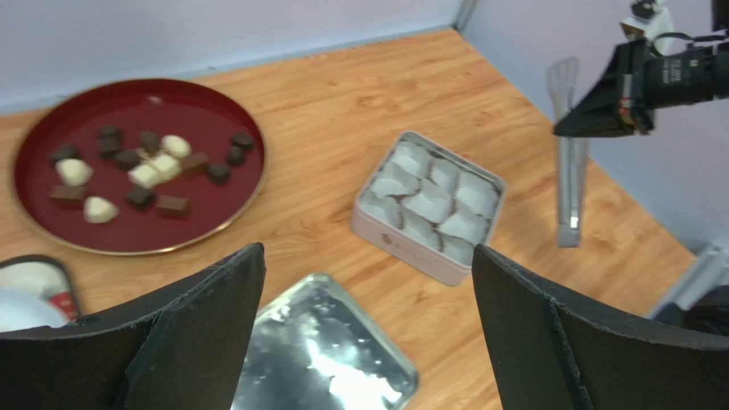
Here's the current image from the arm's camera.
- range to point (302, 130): 24.0 inches
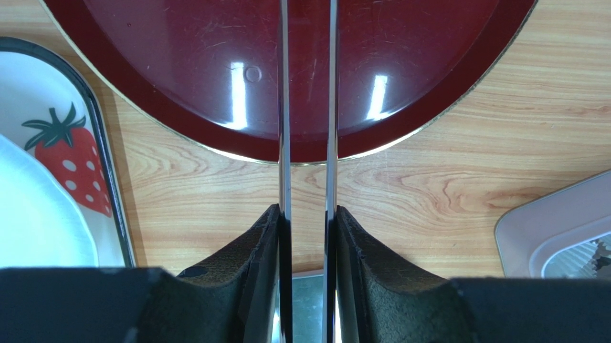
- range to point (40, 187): 7.6 inches
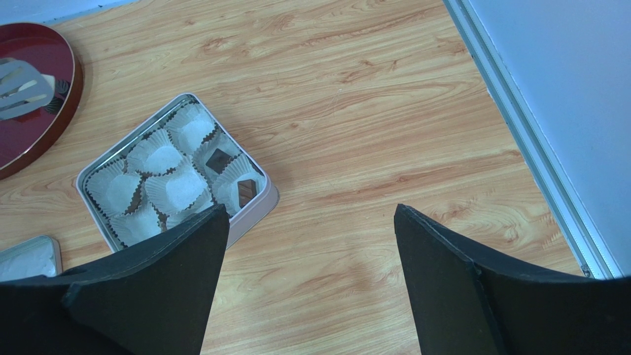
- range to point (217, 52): 19.7 inches
